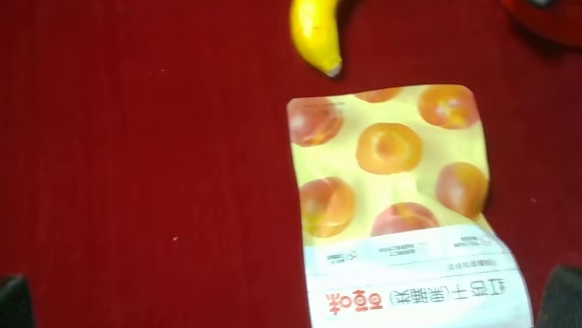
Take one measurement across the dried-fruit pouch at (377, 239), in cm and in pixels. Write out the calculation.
Physical size ≈ 12.2 cm
Endpoints: (304, 248), (488, 227)
Size in pixels = √((488 - 304)² + (248 - 227)²) = 185 px
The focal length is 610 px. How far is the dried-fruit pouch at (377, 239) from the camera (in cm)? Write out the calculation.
Depth = focal length × physical size / size in pixels = 610 × 12.2 / 185 = 40.2 cm
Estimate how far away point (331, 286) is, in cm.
39.1
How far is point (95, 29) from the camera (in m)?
0.49
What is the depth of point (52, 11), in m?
0.49
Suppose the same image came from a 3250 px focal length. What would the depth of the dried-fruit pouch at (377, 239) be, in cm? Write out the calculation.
Depth = focal length × physical size / size in pixels = 3250 × 12.2 / 185 = 214.3 cm
